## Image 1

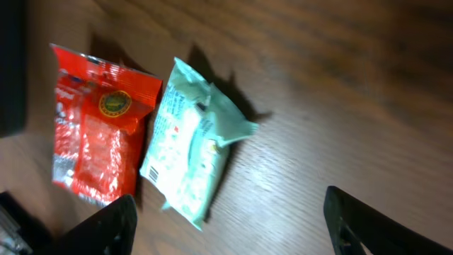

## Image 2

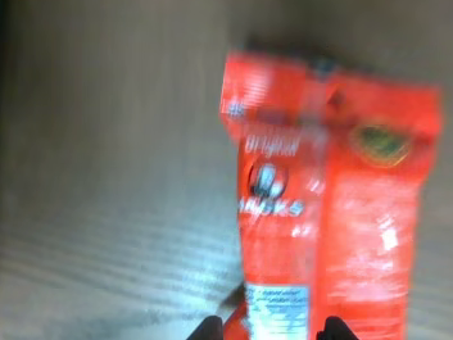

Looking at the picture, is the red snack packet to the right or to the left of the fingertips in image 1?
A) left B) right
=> A)
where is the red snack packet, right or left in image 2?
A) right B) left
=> A)
